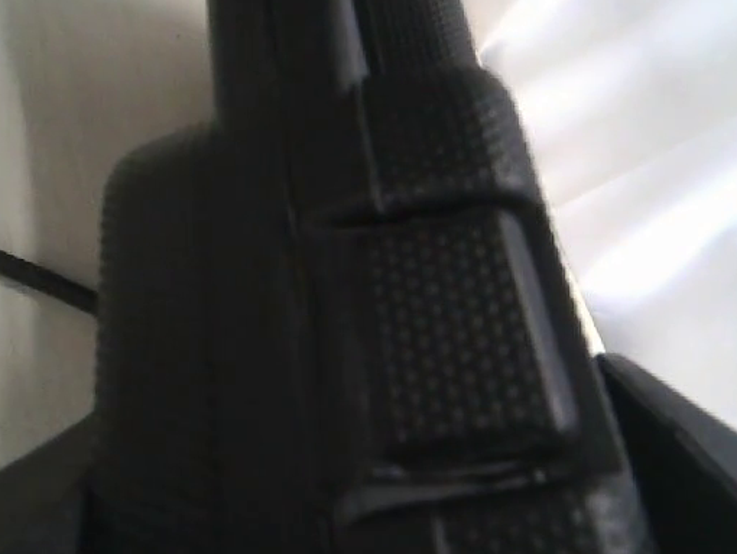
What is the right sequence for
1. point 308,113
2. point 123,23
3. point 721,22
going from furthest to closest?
1. point 721,22
2. point 123,23
3. point 308,113

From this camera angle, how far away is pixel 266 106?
0.300 ft

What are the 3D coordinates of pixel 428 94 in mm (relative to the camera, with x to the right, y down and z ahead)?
(7, -22, 87)

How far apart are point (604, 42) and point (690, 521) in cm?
44.6

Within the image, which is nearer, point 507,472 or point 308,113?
point 507,472

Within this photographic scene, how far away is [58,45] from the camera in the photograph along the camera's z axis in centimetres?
24.5

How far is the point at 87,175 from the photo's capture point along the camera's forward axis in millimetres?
230

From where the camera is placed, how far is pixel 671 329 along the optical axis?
1.510ft

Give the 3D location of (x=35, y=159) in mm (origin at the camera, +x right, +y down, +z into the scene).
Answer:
(-102, -36, 219)

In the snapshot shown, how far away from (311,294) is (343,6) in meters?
0.043

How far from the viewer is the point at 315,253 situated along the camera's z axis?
8.1 cm

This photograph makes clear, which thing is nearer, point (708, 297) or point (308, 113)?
point (308, 113)

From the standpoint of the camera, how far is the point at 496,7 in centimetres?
52.3

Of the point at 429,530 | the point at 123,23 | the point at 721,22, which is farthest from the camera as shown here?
the point at 721,22

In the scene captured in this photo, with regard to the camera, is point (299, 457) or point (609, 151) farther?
point (609, 151)

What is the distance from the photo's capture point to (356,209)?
81mm

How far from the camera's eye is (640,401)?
0.099 m

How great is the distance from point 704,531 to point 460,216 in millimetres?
44

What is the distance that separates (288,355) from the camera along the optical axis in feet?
0.255

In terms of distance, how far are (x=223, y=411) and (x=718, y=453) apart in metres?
0.057

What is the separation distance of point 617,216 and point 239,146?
42.6 cm

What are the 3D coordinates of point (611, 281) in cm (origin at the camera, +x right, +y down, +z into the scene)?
(16.4, 0.3, 48.1)

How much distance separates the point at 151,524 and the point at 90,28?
234 millimetres
